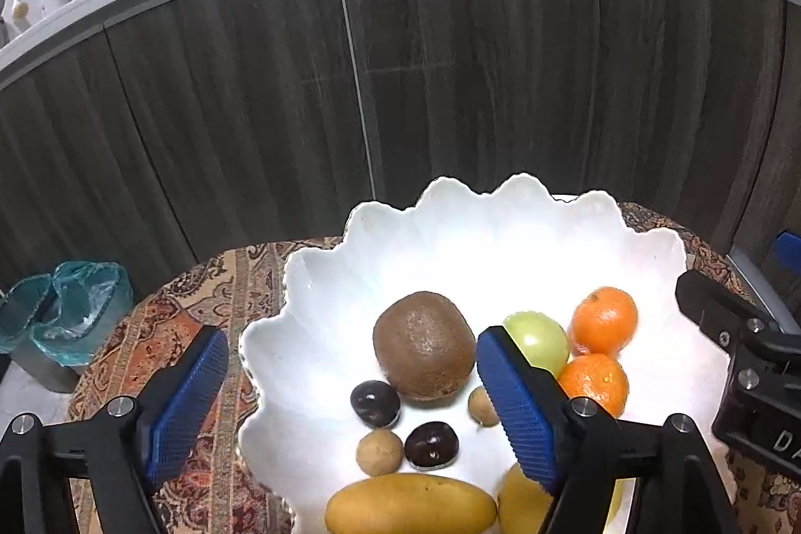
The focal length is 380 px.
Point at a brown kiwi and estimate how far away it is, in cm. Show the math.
Position in the image: (423, 345)
Edges: (383, 372), (469, 326)
Apparent size = sqrt((469 - 383)^2 + (372 - 326)^2) = 98 px
Real size ≈ 5.2 cm
Distance from the camera = focal length * real size / apparent size = 380 * 5.2 / 98 = 20.2 cm
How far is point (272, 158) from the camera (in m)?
0.643
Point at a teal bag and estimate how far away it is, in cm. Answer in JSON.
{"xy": [61, 311], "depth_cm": 69.0}
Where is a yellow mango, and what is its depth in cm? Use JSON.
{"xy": [409, 515], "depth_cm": 11.7}
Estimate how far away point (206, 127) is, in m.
0.600
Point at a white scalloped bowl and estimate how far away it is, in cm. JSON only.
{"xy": [480, 237], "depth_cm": 26.7}
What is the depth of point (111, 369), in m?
0.251
